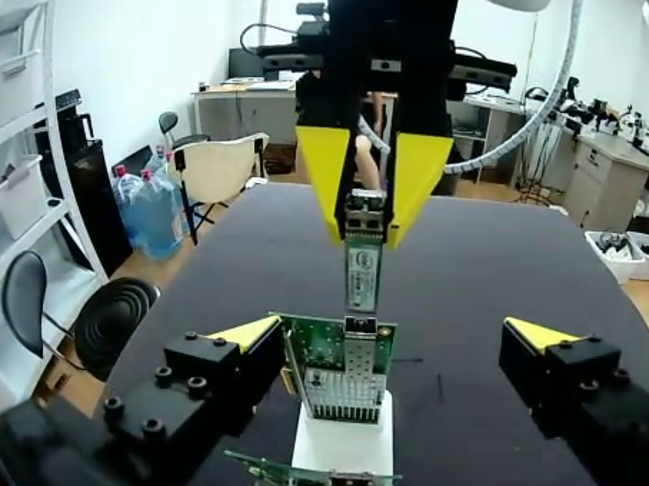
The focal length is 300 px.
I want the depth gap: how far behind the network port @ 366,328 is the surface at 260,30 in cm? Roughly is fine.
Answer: About 242 centimeters
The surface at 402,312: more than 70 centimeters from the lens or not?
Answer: No
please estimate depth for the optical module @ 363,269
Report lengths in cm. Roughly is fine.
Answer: About 12 centimeters
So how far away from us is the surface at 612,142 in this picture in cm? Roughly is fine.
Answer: About 131 centimeters
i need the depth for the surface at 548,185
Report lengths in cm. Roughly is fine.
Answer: About 188 centimeters
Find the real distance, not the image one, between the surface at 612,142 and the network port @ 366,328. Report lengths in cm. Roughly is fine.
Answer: About 243 centimeters
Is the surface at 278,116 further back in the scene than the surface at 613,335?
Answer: Yes
